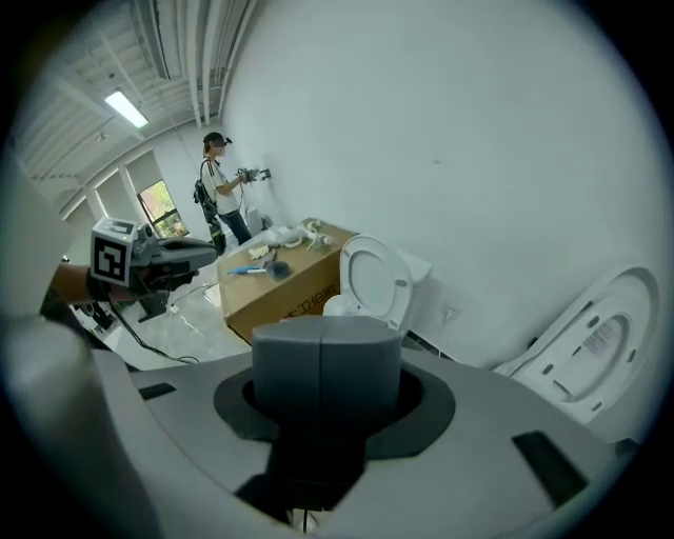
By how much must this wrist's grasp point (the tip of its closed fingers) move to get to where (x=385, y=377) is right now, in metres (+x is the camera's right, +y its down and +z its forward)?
(0.030, -0.001, -0.043)

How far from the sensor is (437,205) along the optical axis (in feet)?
1.691

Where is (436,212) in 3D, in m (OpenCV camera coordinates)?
(0.382, -0.208, 0.532)

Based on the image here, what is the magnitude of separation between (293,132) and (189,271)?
4.107 feet

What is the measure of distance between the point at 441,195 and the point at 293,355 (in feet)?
2.131

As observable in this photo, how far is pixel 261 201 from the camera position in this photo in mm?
2334

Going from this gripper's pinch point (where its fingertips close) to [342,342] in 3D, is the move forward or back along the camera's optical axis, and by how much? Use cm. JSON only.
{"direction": "back", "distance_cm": 4.2}

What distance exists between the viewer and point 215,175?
135.7 centimetres

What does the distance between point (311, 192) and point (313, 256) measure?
1.945ft

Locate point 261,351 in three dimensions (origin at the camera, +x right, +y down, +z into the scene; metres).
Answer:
(-0.034, 0.039, 0.064)

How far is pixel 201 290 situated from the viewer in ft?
6.359

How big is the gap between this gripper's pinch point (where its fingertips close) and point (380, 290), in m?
0.559

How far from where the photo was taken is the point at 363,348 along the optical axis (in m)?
0.064

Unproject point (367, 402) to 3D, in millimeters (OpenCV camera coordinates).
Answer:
(14, 65, 61)

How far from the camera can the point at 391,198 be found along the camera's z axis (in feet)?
2.175

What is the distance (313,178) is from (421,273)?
0.961 meters

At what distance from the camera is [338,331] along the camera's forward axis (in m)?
0.082

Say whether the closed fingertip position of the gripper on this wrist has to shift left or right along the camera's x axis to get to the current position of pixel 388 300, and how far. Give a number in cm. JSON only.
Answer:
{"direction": "right", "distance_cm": 21.5}

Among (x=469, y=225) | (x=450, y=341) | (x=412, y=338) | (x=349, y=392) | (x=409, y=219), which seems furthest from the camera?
(x=412, y=338)

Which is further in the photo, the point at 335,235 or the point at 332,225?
the point at 332,225

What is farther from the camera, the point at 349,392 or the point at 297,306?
the point at 297,306

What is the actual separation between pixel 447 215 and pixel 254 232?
3.036 metres

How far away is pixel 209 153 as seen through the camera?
1225mm

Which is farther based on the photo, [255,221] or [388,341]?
[255,221]

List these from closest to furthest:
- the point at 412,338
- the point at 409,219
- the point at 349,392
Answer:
the point at 349,392, the point at 409,219, the point at 412,338

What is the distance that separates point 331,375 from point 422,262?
593mm

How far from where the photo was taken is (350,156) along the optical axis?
71.0 cm
